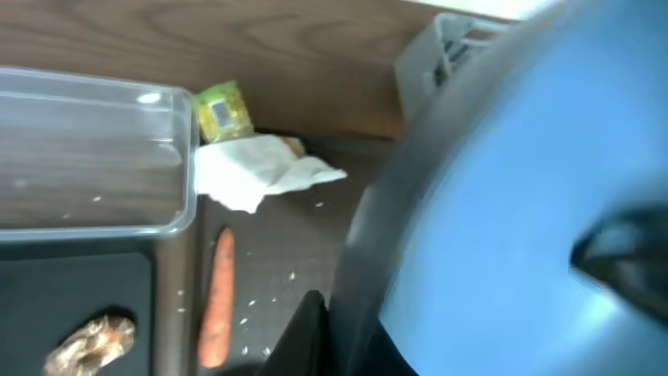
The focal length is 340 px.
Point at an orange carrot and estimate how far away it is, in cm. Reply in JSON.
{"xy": [217, 298], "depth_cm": 33.7}
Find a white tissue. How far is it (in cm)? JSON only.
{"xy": [262, 172], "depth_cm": 37.5}
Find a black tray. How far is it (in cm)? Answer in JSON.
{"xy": [63, 292], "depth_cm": 31.0}
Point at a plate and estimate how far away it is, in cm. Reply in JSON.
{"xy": [501, 210], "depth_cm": 12.1}
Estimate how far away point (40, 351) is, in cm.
29.4
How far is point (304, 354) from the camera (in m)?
0.061
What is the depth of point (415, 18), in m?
0.579
